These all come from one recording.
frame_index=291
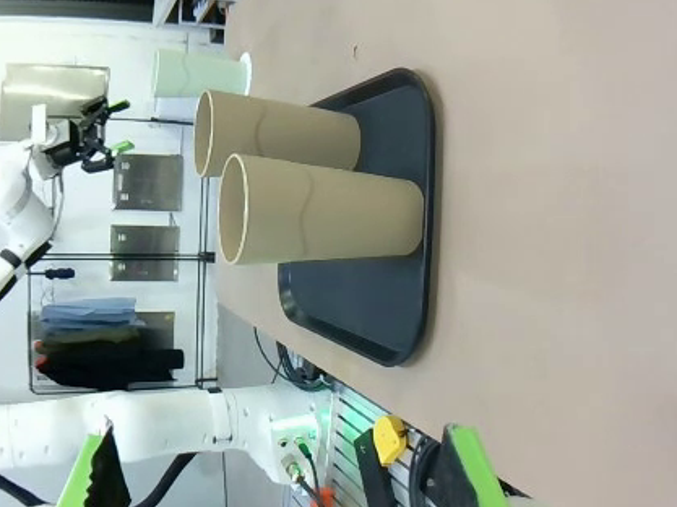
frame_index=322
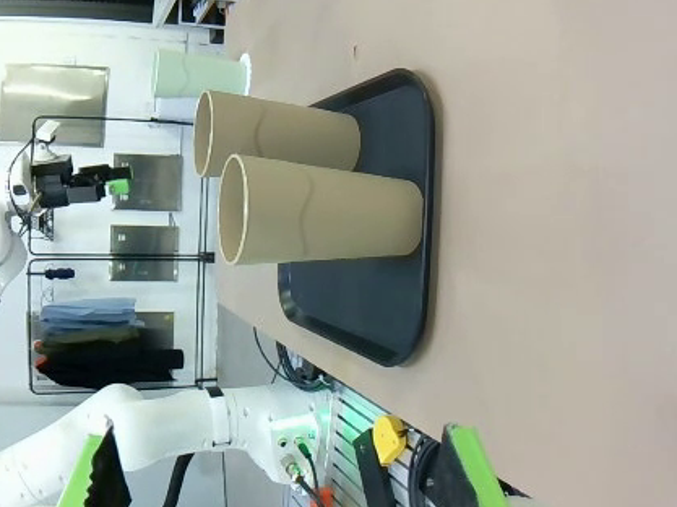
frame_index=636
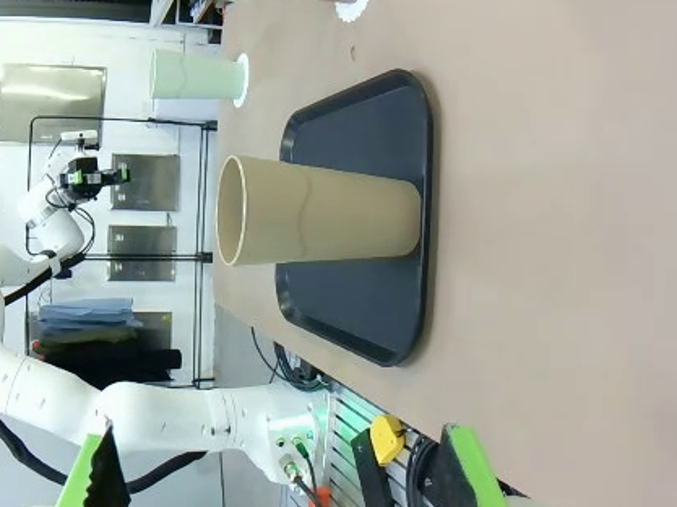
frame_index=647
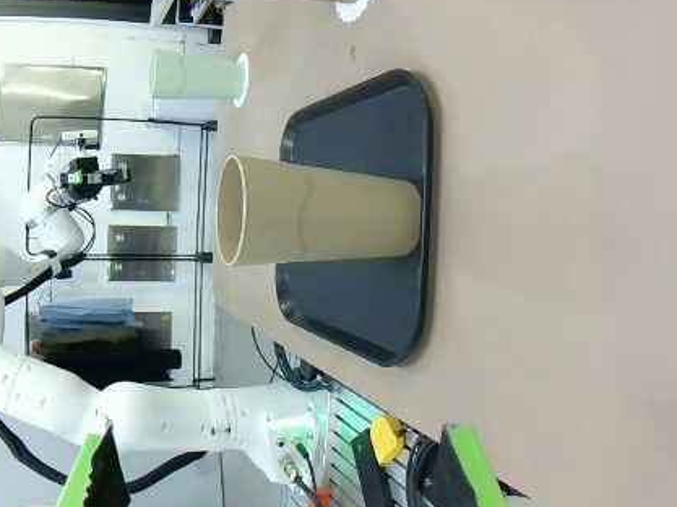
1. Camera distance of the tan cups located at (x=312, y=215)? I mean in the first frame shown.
Around 436 mm
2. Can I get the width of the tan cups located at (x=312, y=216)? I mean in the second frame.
Around 73 mm
